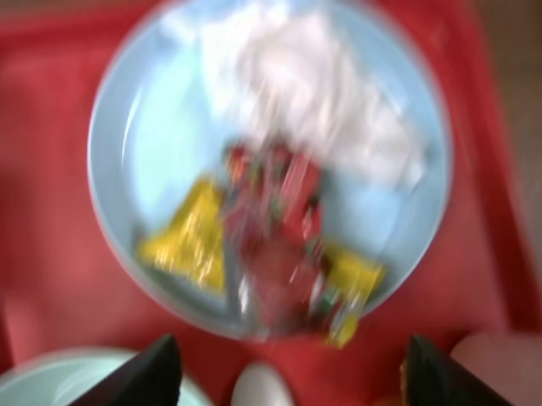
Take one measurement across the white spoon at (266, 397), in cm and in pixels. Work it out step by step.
Real span ≈ 3.1 cm
Edge pixels: (232, 397), (291, 397)
Span in the image = 291 − 232 = 59 px
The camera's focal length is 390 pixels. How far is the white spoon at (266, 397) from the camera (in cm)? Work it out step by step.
Distance from the camera = focal length × real span / span in the image = 390 × 3.1 / 59 = 20.5 cm
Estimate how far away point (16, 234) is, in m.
0.199
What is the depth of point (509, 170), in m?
0.222
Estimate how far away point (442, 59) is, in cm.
23.4
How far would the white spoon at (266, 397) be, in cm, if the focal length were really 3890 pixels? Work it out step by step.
Distance from the camera = focal length × real span / span in the image = 3890 × 3.1 / 59 = 204.4 cm
